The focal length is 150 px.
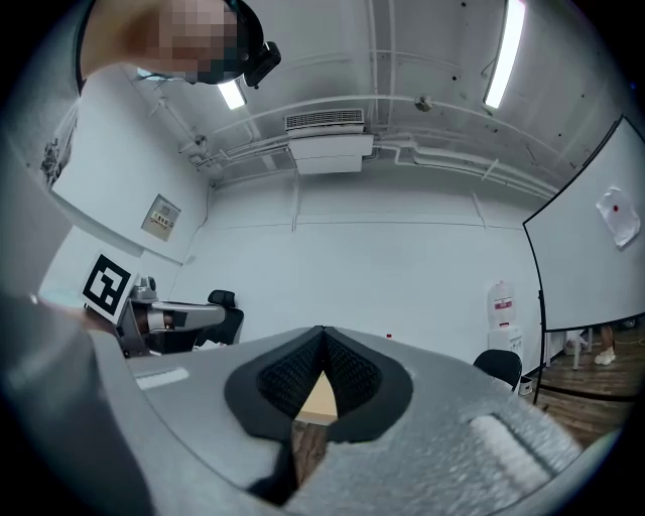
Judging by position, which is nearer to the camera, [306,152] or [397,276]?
[397,276]

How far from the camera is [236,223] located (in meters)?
2.010

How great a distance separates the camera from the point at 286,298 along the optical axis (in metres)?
1.508

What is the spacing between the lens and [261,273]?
1655 mm

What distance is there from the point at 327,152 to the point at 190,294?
8.493 ft

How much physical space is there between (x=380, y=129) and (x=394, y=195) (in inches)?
32.56

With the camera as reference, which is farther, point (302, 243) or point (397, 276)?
point (302, 243)

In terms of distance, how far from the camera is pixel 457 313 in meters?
1.160

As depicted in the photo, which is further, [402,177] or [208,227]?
[208,227]

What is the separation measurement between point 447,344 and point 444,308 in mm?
346

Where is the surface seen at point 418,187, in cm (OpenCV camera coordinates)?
(127.9, -87.7, 174.7)

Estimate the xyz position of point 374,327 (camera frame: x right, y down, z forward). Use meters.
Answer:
(0.472, 0.675, 1.279)

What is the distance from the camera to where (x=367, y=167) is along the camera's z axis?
201.2cm

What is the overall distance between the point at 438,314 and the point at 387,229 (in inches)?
40.73

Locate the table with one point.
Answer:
(316, 398)

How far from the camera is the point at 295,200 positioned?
1913mm

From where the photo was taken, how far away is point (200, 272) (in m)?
1.818

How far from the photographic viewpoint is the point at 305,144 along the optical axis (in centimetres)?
147.4
